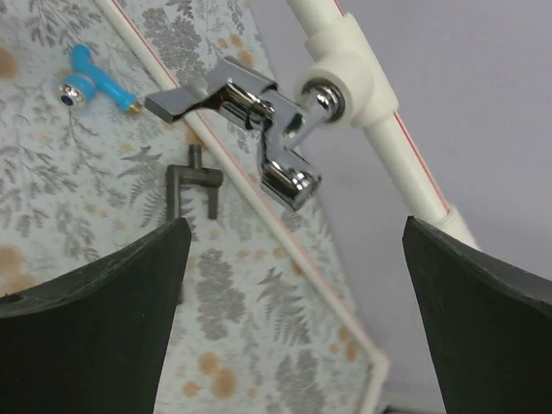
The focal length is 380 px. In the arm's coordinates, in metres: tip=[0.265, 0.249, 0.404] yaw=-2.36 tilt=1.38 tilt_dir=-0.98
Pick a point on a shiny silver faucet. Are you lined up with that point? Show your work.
Shiny silver faucet: at (268, 126)
Where the gripper would land, going straight down: (30, 304)
Error right in the image ≈ 0.001 m
Error up in the image ≈ 0.053 m
Image right, in the arm's axes = (cos(yaw), sin(yaw)) = (cos(-2.36), sin(-2.36)) = (-0.710, -0.704)
Image up, in the arm's axes = (-sin(yaw), cos(yaw)) = (0.704, -0.710)
Move = error right × image right + error up × image up = 0.001 × (-0.710, -0.704) + 0.053 × (0.704, -0.710) = (0.037, -0.038) m
Target = tip + move = (0.265, 0.249) + (0.037, -0.038) = (0.302, 0.211) m
Length of the move = √(0.037² + (-0.038)²) = 0.053 m
Lined up (within 0.02 m)? 0.053 ≥ 0.02, so no
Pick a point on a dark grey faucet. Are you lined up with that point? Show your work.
Dark grey faucet: at (197, 175)
Where the gripper would land, going straight down: (30, 304)
Error right in the image ≈ 0.162 m
Error up in the image ≈ 0.193 m
Image right, in the arm's axes = (cos(yaw), sin(yaw)) = (cos(-2.36), sin(-2.36)) = (-0.710, -0.704)
Image up, in the arm's axes = (-sin(yaw), cos(yaw)) = (0.704, -0.710)
Move = error right × image right + error up × image up = 0.162 × (-0.710, -0.704) + 0.193 × (0.704, -0.710) = (0.021, -0.251) m
Target = tip + move = (0.265, 0.249) + (0.021, -0.251) = (0.286, -0.002) m
Length of the move = √(0.021² + (-0.251)²) = 0.252 m
Lined up (within 0.02 m)? 0.252 ≥ 0.02, so no
